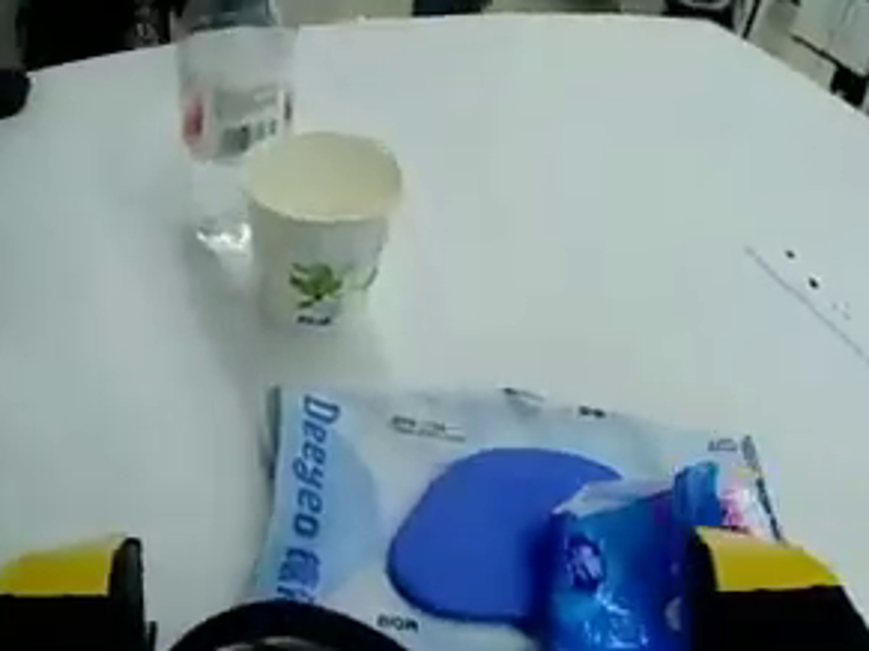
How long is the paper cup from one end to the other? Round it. 9cm
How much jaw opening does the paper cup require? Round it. 6cm
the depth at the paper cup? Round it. 26cm
